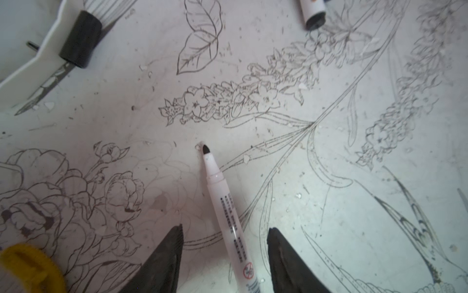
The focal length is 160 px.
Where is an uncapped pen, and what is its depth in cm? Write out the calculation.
Position in the image: (222, 210)
Opposite edges: (218, 222), (238, 216)
Span in the image = √((238 − 218)² + (222 − 216)²) = 21 px
Physical span ≈ 1.4 cm
Distance from the camera = focal length × physical span ÷ span in the image = 160 × 1.4 ÷ 21 = 10.7 cm
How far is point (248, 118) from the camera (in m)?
0.125
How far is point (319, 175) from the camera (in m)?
0.125
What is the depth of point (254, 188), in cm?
12.1
